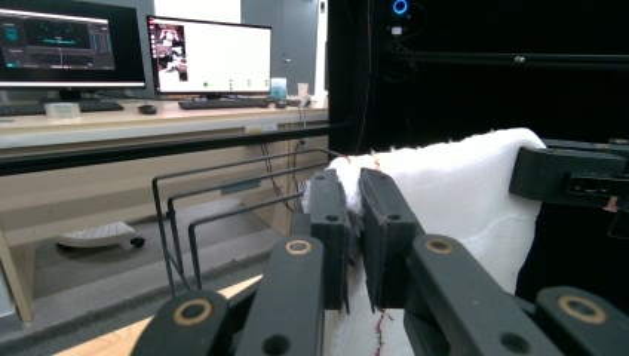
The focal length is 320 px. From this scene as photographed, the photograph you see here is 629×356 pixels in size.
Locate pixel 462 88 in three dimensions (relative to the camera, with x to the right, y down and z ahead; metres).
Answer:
(0.584, -0.351, 1.257)

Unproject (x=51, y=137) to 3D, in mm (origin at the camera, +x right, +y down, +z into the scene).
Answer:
(-871, -134, 1058)

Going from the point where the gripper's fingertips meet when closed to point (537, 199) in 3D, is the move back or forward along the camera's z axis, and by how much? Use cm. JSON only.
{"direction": "forward", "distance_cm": 3.0}

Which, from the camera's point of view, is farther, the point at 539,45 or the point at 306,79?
the point at 306,79

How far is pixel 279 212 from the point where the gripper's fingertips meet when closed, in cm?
178.6

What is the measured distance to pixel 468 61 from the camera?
1.148m

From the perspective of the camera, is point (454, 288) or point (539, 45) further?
point (539, 45)

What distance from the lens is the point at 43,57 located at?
4.285ft

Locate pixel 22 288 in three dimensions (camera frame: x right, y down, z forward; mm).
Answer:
(-1094, 419, 1202)

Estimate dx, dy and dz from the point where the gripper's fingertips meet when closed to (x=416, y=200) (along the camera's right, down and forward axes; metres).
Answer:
(0.032, 0.003, 0.020)

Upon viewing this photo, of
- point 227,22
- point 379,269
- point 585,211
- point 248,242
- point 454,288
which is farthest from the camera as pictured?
point 248,242

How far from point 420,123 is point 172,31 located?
4.040 ft

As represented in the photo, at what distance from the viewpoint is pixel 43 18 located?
50.10 inches

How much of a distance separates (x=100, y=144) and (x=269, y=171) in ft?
2.492

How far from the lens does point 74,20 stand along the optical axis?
1324 millimetres

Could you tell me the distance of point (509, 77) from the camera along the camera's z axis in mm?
1100

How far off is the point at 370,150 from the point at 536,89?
0.704 m

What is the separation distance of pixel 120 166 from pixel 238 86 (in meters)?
0.750

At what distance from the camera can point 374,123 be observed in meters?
1.519

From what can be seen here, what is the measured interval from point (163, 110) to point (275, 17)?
3.621 metres

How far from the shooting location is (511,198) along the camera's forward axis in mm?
154

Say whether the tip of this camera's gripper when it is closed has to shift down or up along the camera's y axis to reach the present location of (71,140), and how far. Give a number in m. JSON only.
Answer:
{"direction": "up", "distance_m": 0.135}

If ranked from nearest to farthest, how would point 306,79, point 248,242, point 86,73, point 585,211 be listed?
point 585,211 < point 86,73 < point 248,242 < point 306,79

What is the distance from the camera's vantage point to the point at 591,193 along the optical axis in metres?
0.136

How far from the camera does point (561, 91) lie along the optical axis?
99.0 centimetres

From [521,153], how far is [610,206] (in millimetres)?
41

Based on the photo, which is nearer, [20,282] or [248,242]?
[20,282]
